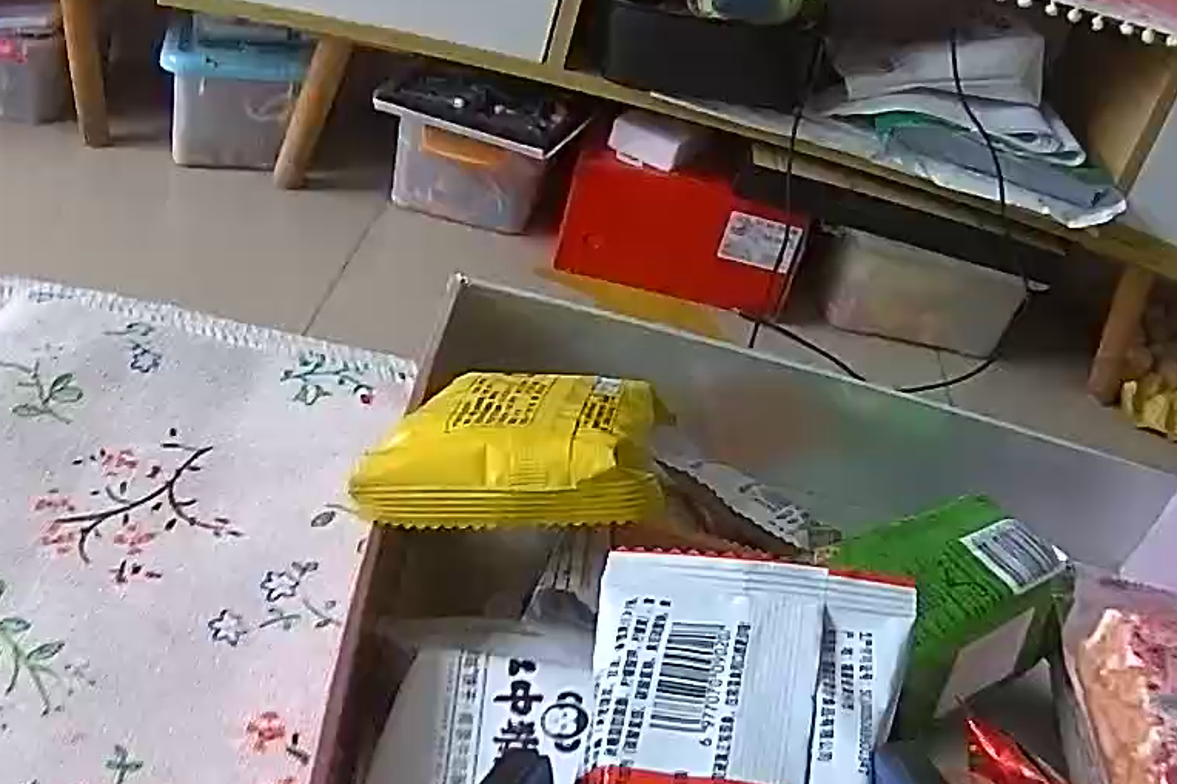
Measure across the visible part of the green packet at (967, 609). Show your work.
True size ~ 4.7 cm
Opposite edges: (928, 511), (996, 683)
Size in pixels = sqrt((996 - 928)**2 + (683 - 511)**2) = 185 px
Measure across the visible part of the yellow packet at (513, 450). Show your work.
True size ~ 5.7 cm
Opposite edges: (370, 450), (647, 450)
Size in pixels = 647 - 370 = 277 px
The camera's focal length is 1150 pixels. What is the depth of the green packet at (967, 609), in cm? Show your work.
Depth = focal length * true size / size in pixels = 1150 * 4.7 / 185 = 29.2 cm
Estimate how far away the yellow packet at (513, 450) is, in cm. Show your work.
Depth = focal length * true size / size in pixels = 1150 * 5.7 / 277 = 23.7 cm
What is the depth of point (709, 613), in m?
0.164
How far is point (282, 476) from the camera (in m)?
0.291
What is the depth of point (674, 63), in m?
0.921
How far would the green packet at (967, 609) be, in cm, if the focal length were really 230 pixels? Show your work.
Depth = focal length * true size / size in pixels = 230 * 4.7 / 185 = 5.8 cm
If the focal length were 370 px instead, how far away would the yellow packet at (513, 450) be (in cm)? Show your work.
Depth = focal length * true size / size in pixels = 370 * 5.7 / 277 = 7.6 cm
